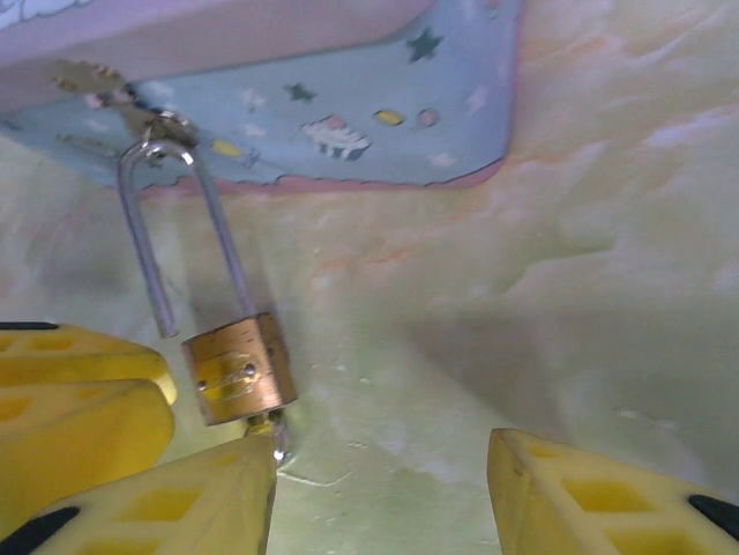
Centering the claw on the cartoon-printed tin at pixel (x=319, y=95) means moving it 0.5 inches left and 2.7 inches up.
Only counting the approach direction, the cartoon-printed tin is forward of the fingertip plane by 1.3 inches.
